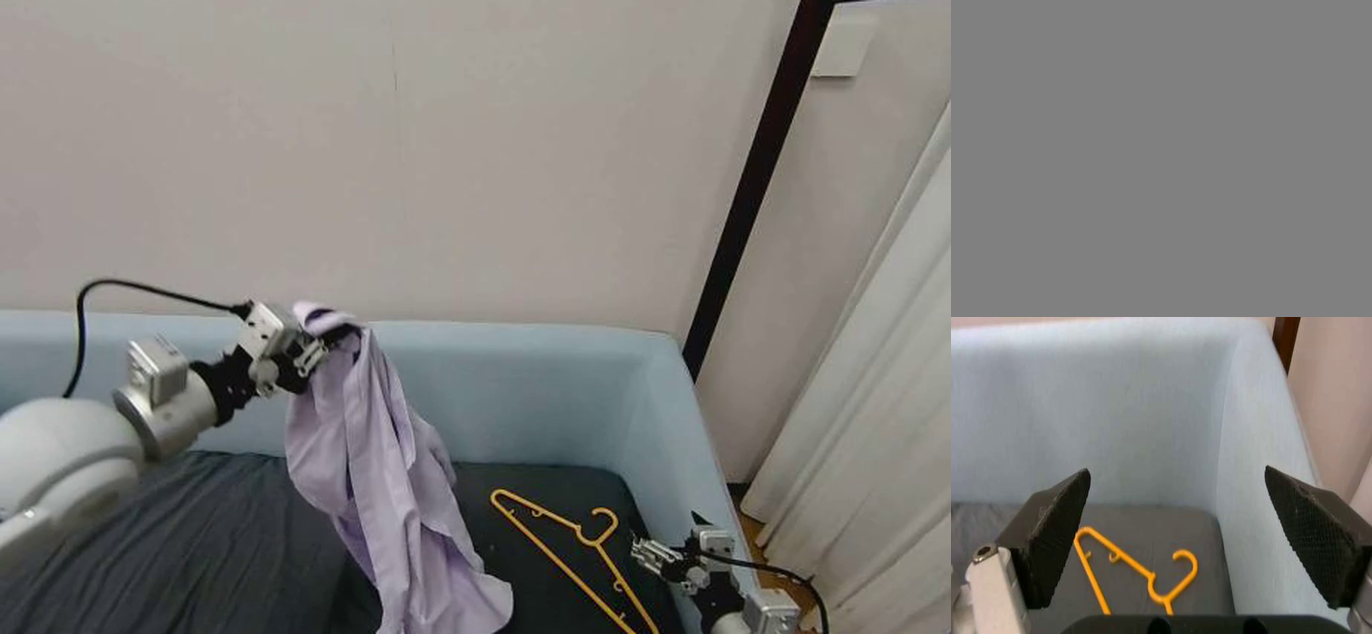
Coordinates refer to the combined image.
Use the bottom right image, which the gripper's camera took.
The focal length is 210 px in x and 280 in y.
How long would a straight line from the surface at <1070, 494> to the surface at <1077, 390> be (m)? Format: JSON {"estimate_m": 0.503}
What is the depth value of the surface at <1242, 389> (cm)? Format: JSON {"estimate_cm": 42.0}
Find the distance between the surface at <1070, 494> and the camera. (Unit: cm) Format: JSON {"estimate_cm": 10.1}
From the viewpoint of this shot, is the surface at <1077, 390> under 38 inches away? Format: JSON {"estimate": true}
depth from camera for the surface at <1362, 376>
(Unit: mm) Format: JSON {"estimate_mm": 638}
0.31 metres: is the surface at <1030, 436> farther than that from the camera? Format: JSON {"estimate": true}
